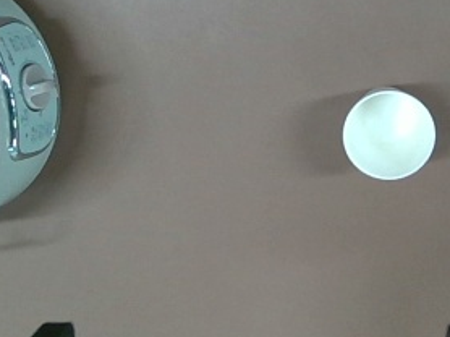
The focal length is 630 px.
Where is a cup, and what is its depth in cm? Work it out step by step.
Location: (389, 130)
Opposite edges: (343, 133), (434, 133)
Size in pixels = 434 - 343 = 91 px
Actual size ≈ 7.6 cm
Distance from the camera = focal length · actual size / size in pixels = 630 · 7.6 / 91 = 52.6 cm
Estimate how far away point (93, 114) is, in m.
0.626
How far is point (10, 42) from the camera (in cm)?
53.5
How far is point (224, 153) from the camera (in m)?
0.626
